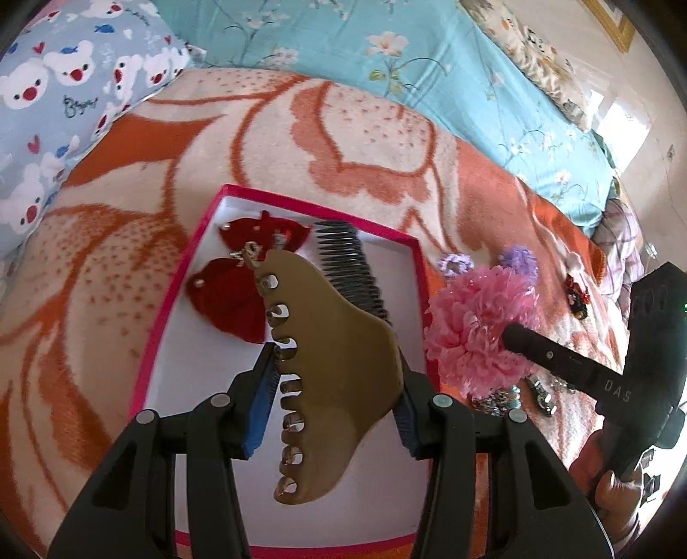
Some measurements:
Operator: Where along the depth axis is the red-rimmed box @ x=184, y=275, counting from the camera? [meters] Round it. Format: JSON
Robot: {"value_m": 0.18}
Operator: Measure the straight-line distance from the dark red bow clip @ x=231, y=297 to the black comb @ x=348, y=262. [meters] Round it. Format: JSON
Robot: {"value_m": 0.11}
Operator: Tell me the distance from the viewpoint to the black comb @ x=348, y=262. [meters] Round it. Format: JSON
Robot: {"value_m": 0.25}
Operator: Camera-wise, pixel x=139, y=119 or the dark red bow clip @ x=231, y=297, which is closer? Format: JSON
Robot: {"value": "dark red bow clip @ x=231, y=297"}
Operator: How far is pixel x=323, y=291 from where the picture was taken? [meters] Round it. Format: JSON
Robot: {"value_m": 0.11}
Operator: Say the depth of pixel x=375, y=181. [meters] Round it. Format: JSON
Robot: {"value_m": 0.34}
